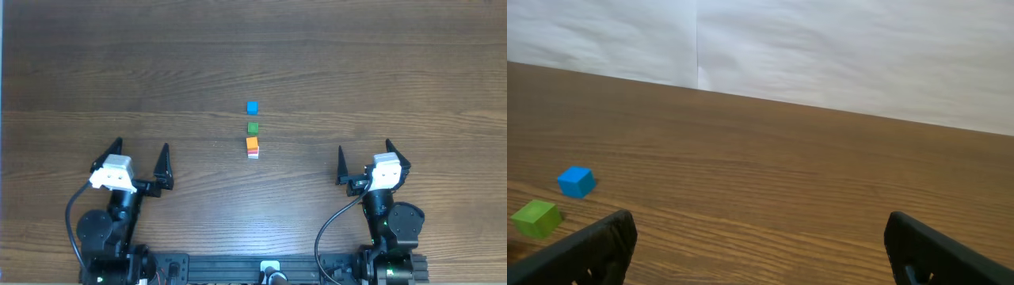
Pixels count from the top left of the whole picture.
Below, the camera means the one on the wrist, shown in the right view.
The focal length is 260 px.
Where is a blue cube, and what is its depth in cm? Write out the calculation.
Pixel: (576, 181)
Edge pixels: (577, 166), (577, 198)
Span in the image = 198 − 166 = 32 px
Real span ≈ 4.0 cm
Distance = focal length × real span ÷ span in the image = 260 × 4.0 ÷ 32 = 32.5 cm
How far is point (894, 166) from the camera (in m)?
0.448
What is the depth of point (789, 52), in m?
0.570
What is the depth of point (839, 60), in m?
0.562
